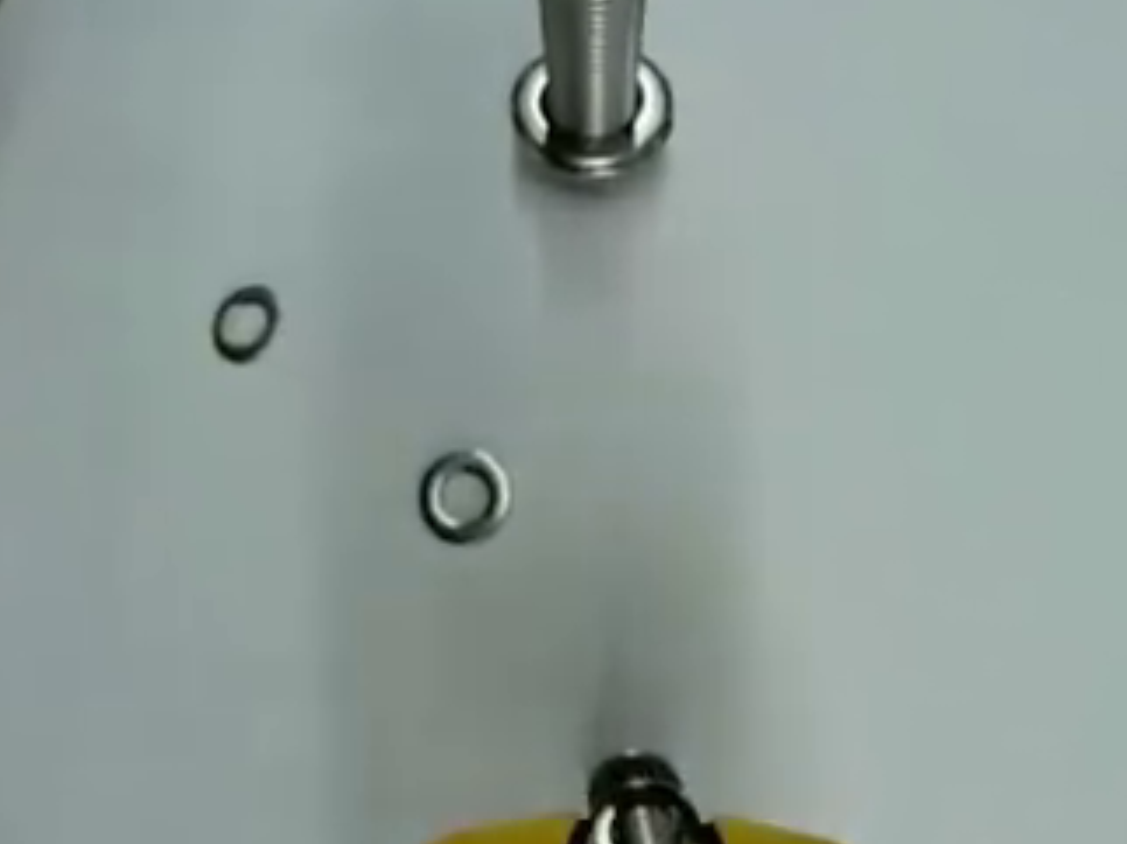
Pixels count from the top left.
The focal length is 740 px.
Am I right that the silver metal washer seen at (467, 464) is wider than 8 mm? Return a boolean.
true
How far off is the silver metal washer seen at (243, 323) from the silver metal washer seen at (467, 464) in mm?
67
